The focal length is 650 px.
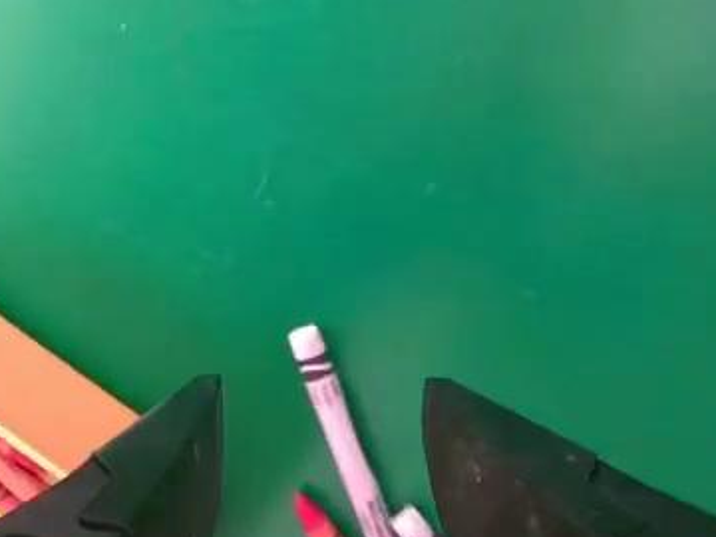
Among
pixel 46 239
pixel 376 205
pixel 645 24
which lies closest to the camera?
pixel 645 24

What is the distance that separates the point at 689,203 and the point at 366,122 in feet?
0.248

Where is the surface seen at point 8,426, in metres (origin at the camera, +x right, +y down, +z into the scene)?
(-0.088, 0.040, 0.151)

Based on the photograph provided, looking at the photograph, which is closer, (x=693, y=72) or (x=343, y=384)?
(x=693, y=72)

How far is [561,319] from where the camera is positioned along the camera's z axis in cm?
16.7

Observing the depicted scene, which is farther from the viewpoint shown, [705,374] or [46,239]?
[46,239]

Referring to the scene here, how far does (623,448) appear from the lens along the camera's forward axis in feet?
0.558

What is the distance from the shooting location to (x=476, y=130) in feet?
0.529

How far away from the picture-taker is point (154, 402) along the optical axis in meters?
0.197

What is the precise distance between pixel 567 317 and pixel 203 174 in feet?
0.336

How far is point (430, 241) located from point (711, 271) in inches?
2.47

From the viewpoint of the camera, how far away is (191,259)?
0.605 ft

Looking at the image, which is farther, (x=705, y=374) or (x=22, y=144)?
(x=22, y=144)

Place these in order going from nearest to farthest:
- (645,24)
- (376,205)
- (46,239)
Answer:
(645,24) < (376,205) < (46,239)

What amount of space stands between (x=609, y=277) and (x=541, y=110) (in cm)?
4.3

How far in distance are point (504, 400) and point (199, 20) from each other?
0.128 metres

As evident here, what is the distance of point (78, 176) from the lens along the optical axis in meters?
0.187

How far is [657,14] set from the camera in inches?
5.88

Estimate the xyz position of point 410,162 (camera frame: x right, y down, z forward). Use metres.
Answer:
(0.012, -0.027, 0.166)

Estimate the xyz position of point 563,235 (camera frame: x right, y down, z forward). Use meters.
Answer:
(0.048, -0.008, 0.162)

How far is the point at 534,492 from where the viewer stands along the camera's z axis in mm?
72

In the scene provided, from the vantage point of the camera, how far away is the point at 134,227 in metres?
0.186
